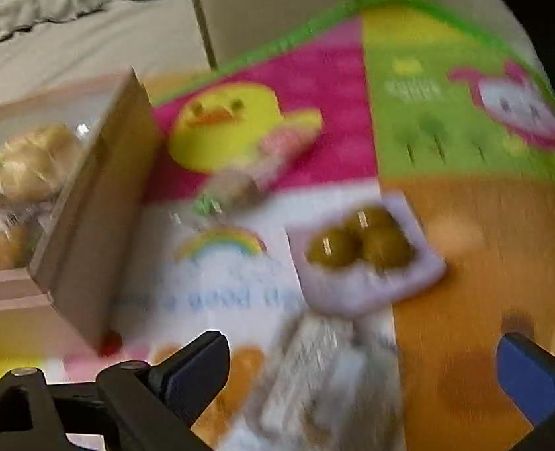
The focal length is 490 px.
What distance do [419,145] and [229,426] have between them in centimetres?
21.8

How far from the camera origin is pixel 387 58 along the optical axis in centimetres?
42.3

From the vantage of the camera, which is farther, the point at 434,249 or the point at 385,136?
the point at 385,136

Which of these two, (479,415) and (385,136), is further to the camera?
(385,136)

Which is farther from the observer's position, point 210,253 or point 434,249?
point 210,253

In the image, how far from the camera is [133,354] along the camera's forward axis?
250mm

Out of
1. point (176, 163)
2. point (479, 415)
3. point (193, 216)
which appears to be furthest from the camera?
point (176, 163)

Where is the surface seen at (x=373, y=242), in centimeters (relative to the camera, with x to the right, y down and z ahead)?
(4.8, 0.9, 24.7)

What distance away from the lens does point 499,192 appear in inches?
10.97

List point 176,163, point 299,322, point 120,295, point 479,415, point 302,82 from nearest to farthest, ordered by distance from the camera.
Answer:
1. point 479,415
2. point 299,322
3. point 120,295
4. point 176,163
5. point 302,82

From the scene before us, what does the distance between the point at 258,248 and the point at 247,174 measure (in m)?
0.058

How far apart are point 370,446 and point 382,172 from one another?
0.580 ft

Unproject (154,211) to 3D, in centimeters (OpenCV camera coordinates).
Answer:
(-8.4, -0.9, 32.9)

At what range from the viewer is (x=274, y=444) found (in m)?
0.200

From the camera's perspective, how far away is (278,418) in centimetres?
20.9

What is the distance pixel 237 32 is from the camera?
0.455 m

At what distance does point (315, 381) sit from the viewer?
217 mm

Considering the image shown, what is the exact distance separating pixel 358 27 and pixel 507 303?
12.42 inches

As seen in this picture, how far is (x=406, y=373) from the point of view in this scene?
0.687 feet

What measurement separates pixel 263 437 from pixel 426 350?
3.31 inches

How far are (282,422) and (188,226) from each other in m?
0.147

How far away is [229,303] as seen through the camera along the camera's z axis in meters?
0.262

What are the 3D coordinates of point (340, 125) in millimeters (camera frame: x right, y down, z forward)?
(45, -74, 358)
